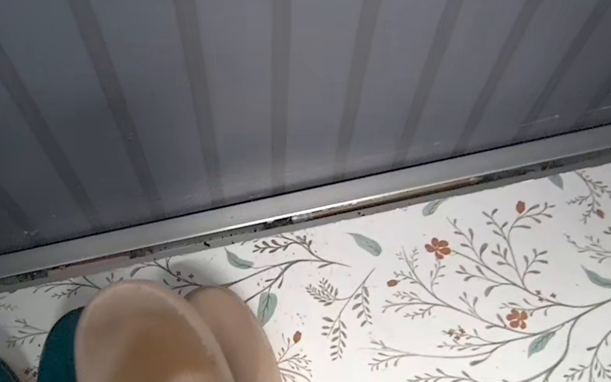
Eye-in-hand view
how far away is pixel (328,152) from the camera in this shot
A: 0.209 meters B: 0.455 meters
B: 0.455 meters
Please report the distance between the lens and pixel (575,19).
A: 0.409 meters B: 0.222 meters
A: 0.409 meters
If you stretched a string from pixel (31,8) straight to pixel (328,152), how long would it be?
A: 0.256 meters B: 1.118 meters C: 2.336 meters D: 0.535 meters
A: 0.256 meters
Taking 0.94 meters as the threshold, is pixel (34,335) beyond it from the camera?
A: Yes B: No
B: No
Distance of pixel (31,8) from camera < 0.11 meters?
A: No B: Yes
A: No
